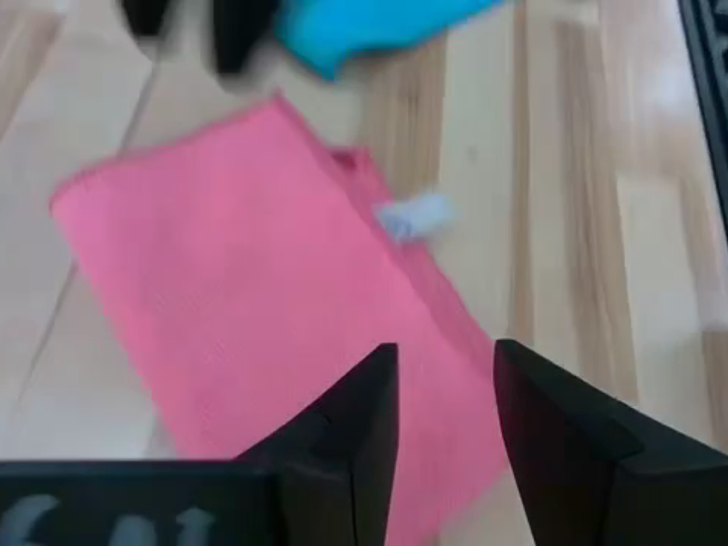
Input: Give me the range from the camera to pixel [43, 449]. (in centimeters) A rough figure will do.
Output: 16 centimeters
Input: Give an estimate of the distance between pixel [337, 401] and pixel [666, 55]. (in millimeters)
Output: 298 millimeters
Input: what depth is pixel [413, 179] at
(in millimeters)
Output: 215 millimeters
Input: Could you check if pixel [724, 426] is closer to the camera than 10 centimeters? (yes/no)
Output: no
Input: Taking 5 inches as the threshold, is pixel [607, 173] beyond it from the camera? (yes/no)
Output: yes
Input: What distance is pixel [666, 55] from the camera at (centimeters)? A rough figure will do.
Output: 27 centimeters
